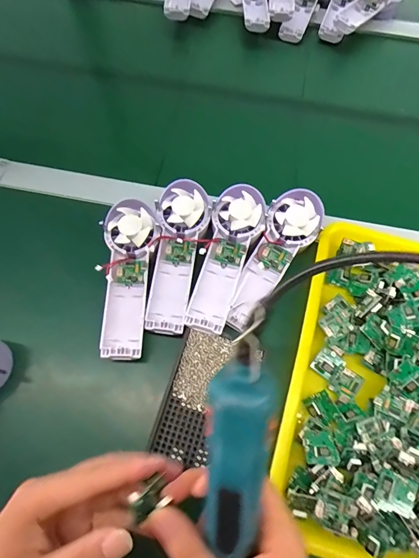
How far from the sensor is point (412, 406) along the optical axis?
0.339 meters

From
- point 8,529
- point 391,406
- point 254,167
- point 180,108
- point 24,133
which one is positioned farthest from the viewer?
point 254,167

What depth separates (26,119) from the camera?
452 millimetres

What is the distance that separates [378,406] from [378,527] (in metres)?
0.101

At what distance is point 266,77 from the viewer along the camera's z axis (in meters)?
0.650

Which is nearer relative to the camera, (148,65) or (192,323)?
(192,323)

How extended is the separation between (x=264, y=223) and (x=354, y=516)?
297 millimetres

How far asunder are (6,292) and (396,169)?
0.954 metres

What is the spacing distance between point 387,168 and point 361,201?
10.1cm

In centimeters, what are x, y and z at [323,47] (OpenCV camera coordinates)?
(19.8, -40.4, 60.7)

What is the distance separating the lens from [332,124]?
784mm

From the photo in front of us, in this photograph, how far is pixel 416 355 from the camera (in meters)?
0.347

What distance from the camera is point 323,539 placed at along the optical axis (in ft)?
0.997

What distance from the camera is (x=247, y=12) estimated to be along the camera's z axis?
58.0 centimetres

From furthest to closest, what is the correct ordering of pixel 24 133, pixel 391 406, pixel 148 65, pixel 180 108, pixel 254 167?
pixel 148 65, pixel 254 167, pixel 180 108, pixel 24 133, pixel 391 406

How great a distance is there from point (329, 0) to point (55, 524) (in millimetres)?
821

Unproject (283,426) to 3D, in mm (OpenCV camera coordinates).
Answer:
(70, 141, 331)

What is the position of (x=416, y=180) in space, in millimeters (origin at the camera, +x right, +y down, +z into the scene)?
(541, -259, 915)

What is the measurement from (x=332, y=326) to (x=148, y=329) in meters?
0.196

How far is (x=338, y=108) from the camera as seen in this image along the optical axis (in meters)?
0.759

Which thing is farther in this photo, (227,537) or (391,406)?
(391,406)

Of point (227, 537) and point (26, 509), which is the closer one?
point (227, 537)

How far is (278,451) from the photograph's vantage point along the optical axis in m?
0.324
